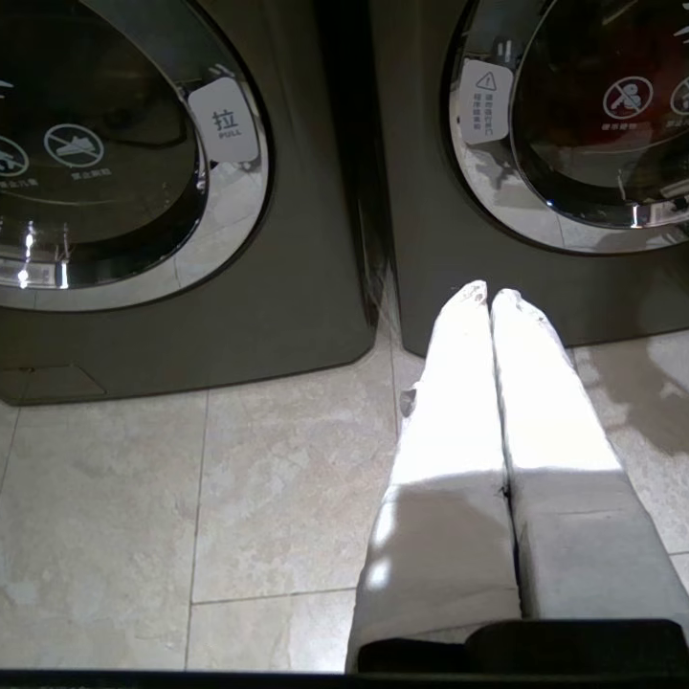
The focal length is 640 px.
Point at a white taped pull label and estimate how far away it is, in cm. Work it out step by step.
Location: (216, 101)
Endpoints: (200, 133), (251, 113)
Apparent size = √((251 - 200)² + (133 - 113)²) = 55 px
Physical size ≈ 5.7 cm
Distance from the camera = focal length · physical size / apparent size = 640 · 5.7 / 55 = 66.3 cm
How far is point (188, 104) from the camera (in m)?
0.62
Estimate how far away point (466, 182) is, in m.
0.75
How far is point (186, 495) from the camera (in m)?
1.04
